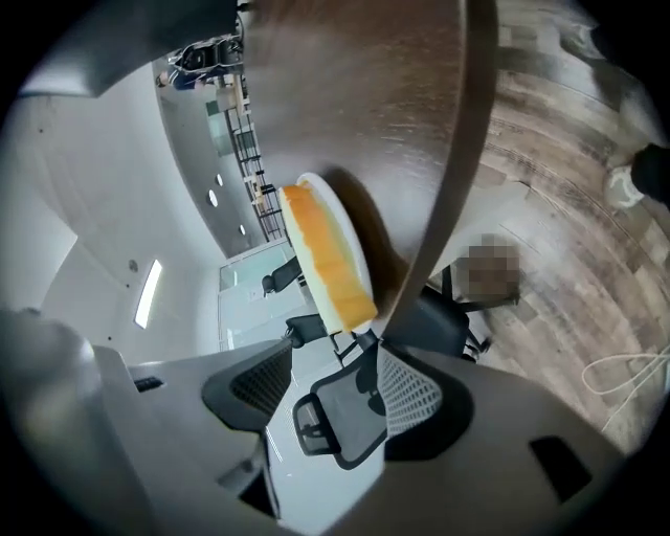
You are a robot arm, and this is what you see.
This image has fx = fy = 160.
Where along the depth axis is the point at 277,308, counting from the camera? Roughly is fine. 2.6 meters
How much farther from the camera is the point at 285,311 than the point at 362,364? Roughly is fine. 1.8 meters
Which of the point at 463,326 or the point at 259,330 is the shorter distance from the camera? the point at 463,326
